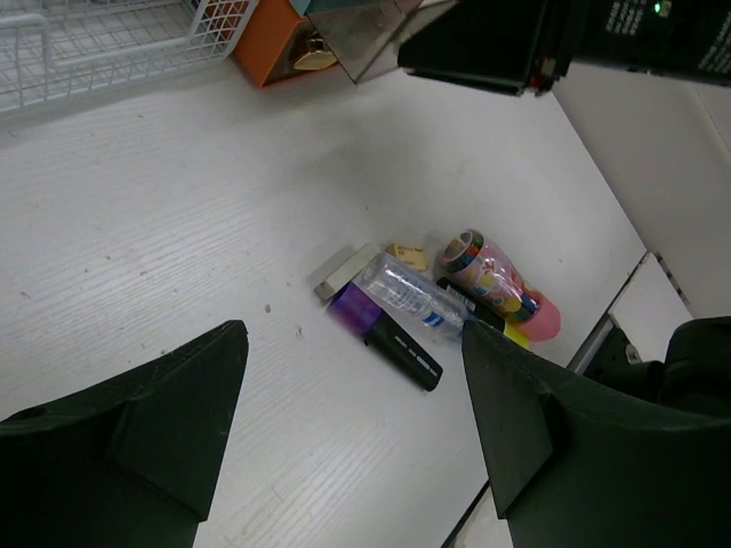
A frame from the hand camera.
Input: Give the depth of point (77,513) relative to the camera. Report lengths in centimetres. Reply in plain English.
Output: The camera is separated from point (77,513) by 6.6 centimetres.
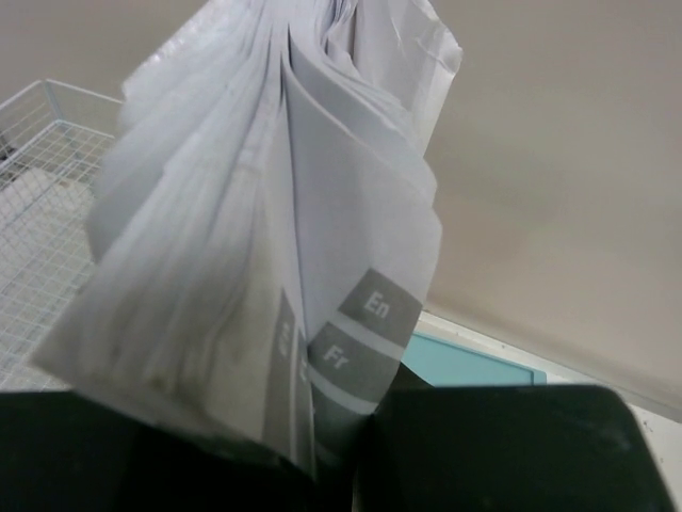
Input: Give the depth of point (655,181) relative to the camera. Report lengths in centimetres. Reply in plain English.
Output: The camera is separated from point (655,181) by 36.1 centimetres.
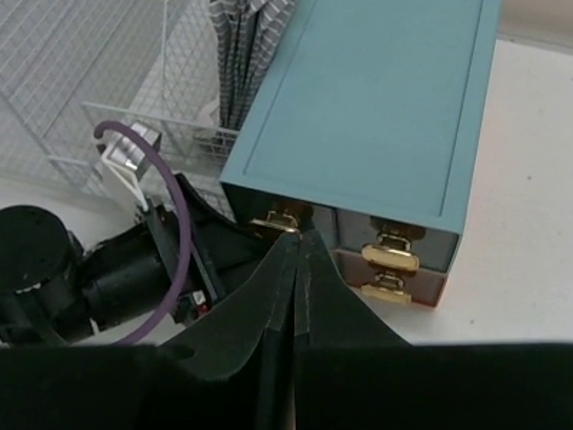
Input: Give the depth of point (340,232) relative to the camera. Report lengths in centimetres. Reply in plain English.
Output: The camera is separated from point (340,232) by 39.4 centimetres.
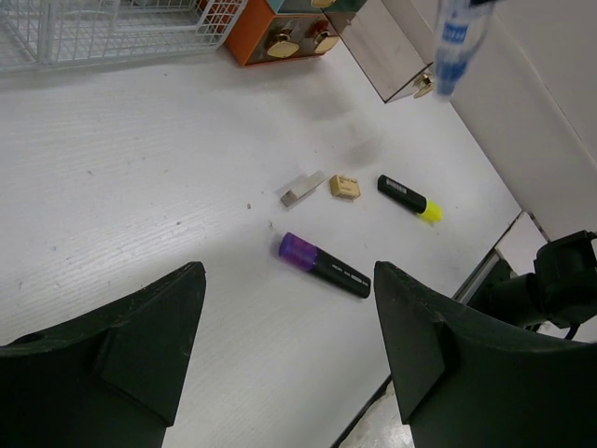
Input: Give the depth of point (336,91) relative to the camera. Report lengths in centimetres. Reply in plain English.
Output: The camera is separated from point (336,91) by 50.6 centimetres.
